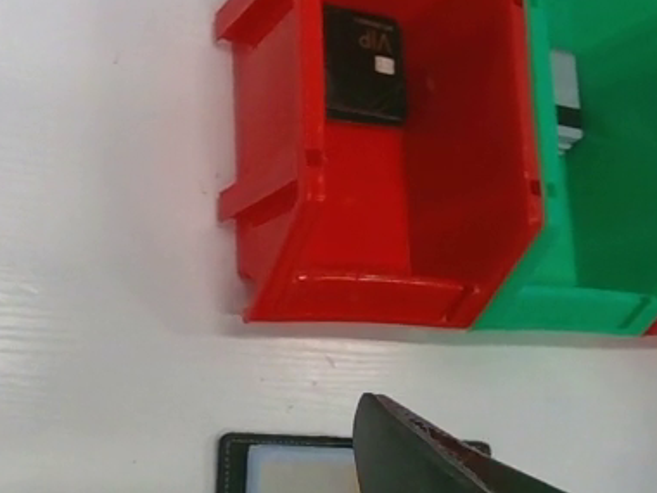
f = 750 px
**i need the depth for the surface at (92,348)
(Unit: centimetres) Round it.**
30

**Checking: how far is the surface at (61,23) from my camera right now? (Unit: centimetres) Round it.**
33

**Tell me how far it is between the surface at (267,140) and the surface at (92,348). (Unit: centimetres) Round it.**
11

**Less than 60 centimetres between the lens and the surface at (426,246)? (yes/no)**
yes

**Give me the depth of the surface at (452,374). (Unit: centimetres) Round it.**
41

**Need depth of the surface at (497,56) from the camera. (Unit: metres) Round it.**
0.37

